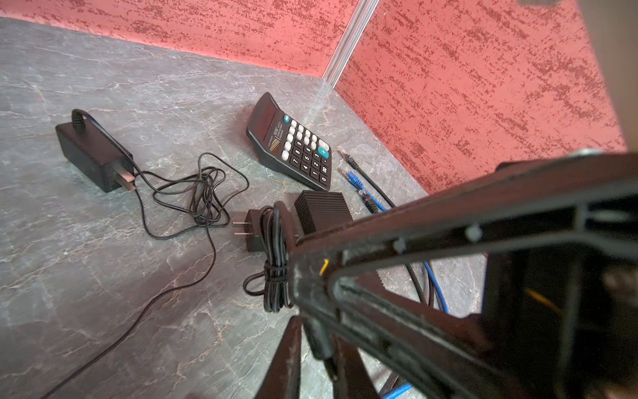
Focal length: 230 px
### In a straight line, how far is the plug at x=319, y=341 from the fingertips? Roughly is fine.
~3 centimetres

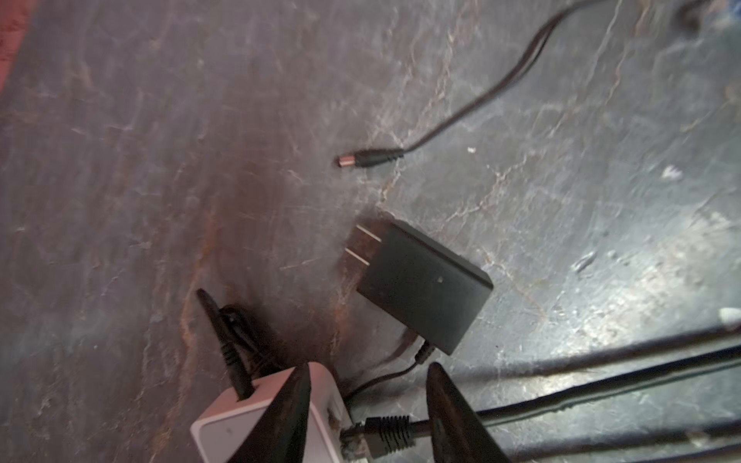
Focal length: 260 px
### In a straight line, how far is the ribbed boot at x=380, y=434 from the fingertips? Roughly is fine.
~5 centimetres

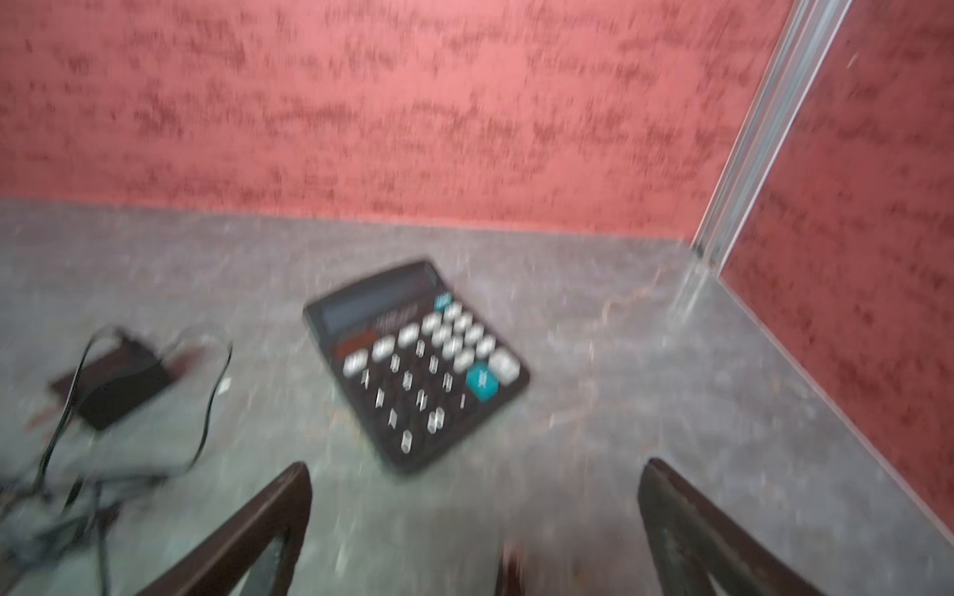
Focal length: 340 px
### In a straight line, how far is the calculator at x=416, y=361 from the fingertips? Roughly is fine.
~16 centimetres

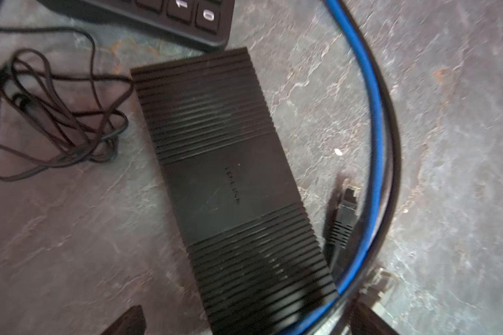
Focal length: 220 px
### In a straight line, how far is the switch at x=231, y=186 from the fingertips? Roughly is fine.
~6 centimetres

